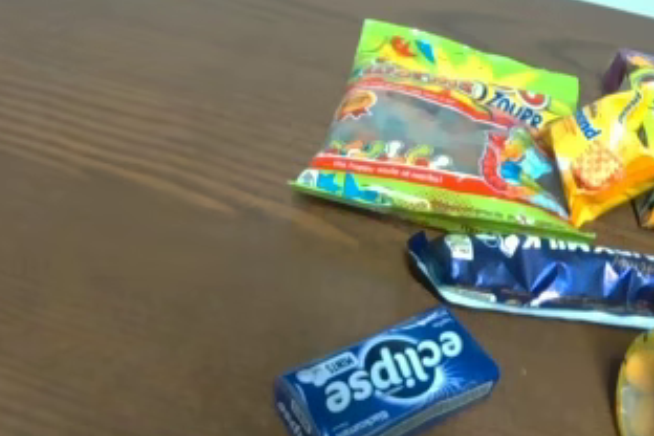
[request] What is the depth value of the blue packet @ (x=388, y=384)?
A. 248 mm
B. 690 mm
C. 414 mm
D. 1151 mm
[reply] A
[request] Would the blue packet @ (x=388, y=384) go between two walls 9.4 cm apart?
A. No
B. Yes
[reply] B
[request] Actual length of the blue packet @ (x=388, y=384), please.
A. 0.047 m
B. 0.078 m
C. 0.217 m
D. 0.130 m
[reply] B
